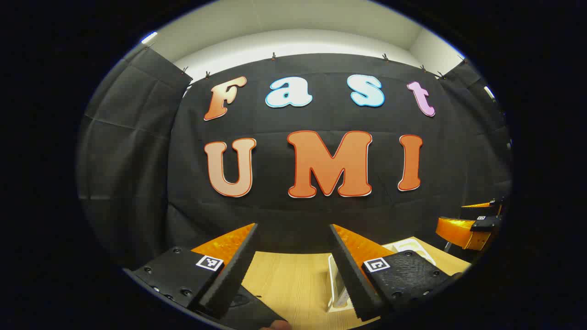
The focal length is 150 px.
How far does point 388,162 sit from point 260,268?
a: 59.1 cm
b: 41.1 cm
c: 28.6 cm
d: 84.9 cm
d: 84.9 cm
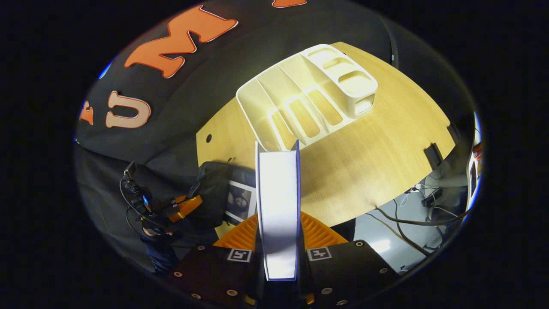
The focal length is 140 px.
How far does point 248,80 sit from the bookshelf @ 309,98?
a: 58.7 cm
b: 34.6 cm
b: 34.6 cm
